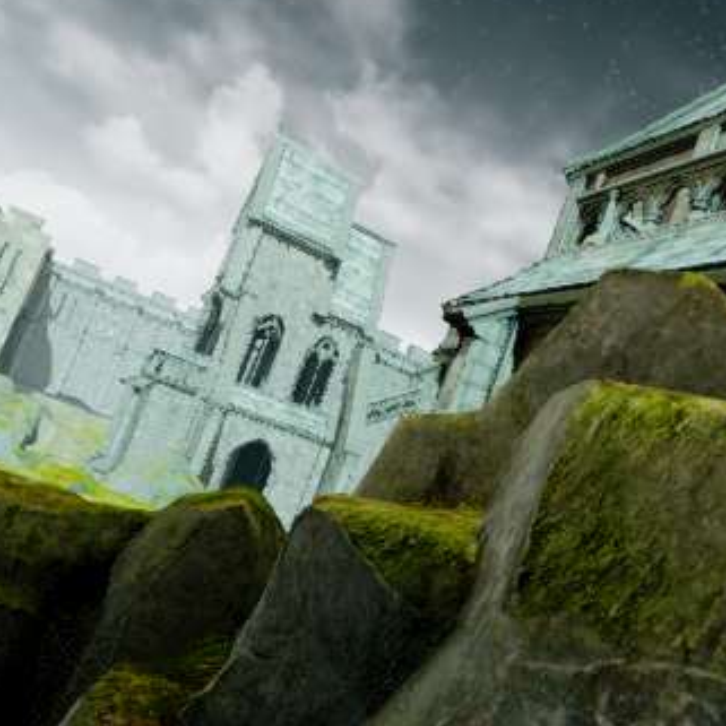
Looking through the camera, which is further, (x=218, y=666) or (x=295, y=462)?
(x=295, y=462)

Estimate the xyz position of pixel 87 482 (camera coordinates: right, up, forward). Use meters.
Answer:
(-3.02, -1.36, 8.49)

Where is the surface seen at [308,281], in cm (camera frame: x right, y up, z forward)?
(-281, 443, 4130)

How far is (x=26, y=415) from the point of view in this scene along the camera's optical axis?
5481 centimetres

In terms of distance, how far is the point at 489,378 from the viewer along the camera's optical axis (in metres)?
10.8

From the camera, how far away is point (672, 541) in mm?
2458

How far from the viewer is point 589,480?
2805mm

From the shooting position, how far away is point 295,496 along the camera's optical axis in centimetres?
4032

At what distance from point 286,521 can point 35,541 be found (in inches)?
1336

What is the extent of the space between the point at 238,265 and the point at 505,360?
100ft

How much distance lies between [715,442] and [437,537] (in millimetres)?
1298

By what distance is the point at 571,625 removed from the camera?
2306mm

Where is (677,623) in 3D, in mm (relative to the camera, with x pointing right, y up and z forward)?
(1012, -838, 2176)

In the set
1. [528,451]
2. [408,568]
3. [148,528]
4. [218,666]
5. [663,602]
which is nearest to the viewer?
[663,602]

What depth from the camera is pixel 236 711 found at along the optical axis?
3.56 metres

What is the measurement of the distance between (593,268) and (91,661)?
7911mm

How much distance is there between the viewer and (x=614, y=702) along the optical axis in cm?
209

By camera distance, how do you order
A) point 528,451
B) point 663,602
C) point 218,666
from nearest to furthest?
point 663,602 → point 528,451 → point 218,666

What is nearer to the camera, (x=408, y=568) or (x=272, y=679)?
(x=408, y=568)

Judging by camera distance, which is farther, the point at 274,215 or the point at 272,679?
the point at 274,215

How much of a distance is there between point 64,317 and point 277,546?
229 feet

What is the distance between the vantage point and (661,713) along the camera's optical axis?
2015 millimetres

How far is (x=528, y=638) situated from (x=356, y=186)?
43042mm
